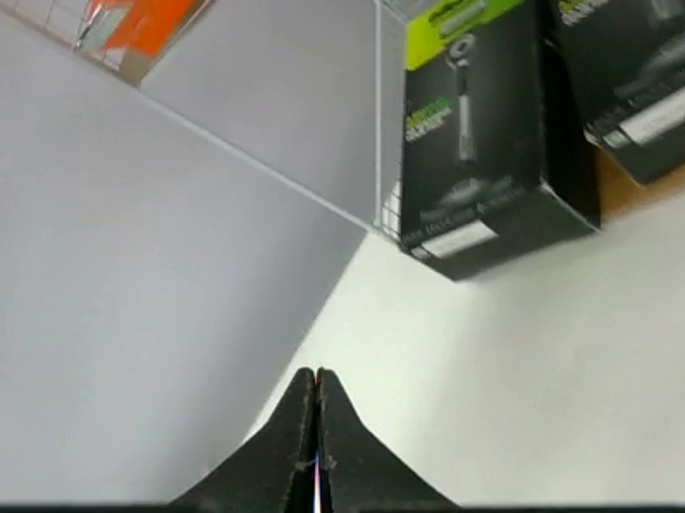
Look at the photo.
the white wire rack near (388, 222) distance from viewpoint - 39.4 cm.
